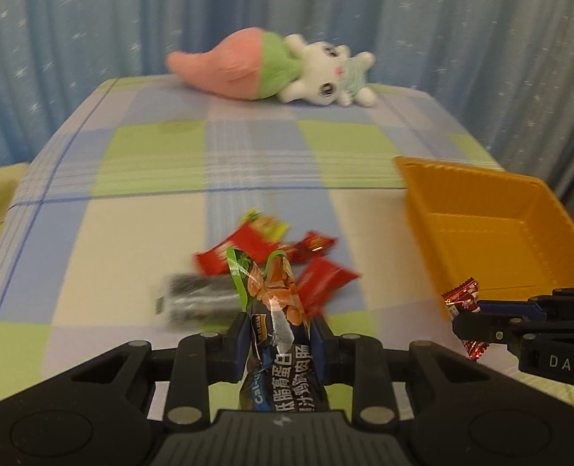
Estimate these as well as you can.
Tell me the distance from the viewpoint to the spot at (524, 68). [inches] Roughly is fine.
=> I'd estimate 30 in.
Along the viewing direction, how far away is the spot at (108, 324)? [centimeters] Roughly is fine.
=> It's about 25 cm away.
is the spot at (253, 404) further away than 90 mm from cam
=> yes
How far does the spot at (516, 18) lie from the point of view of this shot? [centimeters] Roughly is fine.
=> I'd estimate 61 cm.
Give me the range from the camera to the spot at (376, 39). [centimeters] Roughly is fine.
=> Maybe 71 cm.
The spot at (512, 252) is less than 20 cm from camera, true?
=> no
